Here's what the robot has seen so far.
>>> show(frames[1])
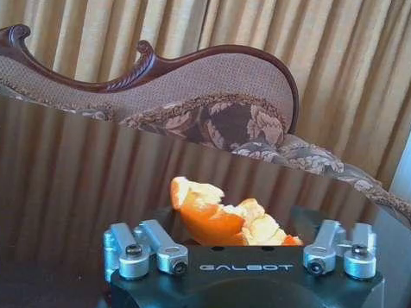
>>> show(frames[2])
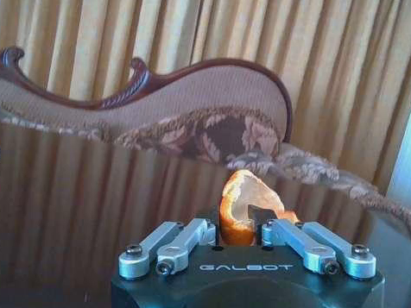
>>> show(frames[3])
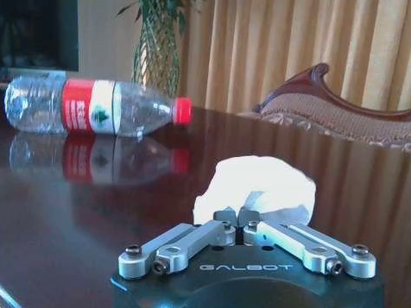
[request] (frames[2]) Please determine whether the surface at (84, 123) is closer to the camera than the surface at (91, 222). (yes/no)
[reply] No.
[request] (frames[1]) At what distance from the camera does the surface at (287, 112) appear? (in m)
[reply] Looks like 1.62 metres.
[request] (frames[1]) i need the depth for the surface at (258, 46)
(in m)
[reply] Roughly 2.07 metres.
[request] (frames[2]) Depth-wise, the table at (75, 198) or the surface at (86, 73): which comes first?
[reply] It looks like the table at (75, 198) is nearer.
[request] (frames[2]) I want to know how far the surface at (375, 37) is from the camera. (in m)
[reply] The surface at (375, 37) sits about 2.14 metres away.
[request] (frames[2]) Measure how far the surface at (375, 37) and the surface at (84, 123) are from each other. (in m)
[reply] Close to 1.88 metres.
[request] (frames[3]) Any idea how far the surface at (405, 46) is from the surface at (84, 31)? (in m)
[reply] Just about 2.17 metres.
